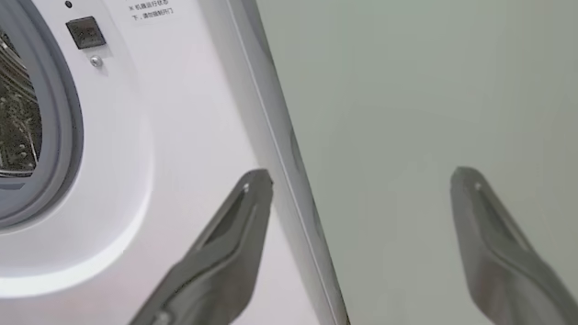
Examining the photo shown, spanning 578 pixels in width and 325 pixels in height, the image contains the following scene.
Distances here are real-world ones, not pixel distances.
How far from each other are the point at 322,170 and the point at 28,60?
0.25 m

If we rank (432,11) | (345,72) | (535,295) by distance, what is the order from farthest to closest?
(345,72) > (432,11) > (535,295)

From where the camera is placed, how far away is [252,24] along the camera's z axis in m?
0.36

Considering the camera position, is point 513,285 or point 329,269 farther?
point 329,269

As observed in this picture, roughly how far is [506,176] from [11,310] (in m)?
0.57

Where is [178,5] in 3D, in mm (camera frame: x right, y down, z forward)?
(-76, -111, 327)

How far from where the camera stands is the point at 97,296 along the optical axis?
529 millimetres

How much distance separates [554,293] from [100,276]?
511 mm

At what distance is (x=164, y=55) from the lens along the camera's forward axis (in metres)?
0.35

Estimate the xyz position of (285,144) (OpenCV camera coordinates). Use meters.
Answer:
(-0.002, -0.016, 0.409)

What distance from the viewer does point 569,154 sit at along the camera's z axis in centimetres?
36.6

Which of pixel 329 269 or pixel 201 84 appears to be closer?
pixel 201 84

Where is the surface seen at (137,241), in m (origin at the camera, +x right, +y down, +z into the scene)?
(-0.145, 0.078, 0.470)

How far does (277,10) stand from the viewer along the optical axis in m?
0.33

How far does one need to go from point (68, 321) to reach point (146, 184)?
245 mm

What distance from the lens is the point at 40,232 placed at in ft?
1.69

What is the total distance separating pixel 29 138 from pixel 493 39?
500mm

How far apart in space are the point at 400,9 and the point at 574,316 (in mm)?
290

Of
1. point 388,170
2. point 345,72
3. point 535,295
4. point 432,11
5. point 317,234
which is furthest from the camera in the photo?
point 317,234

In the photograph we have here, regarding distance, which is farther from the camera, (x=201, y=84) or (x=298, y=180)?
(x=298, y=180)

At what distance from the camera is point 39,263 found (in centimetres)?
54.1

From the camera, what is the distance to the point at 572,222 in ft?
1.34

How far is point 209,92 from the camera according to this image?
36.3 centimetres
